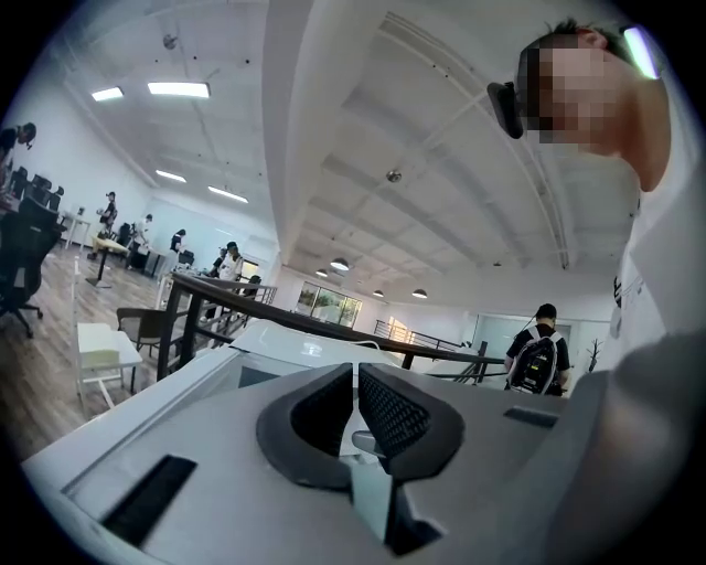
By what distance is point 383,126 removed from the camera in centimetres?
172.8
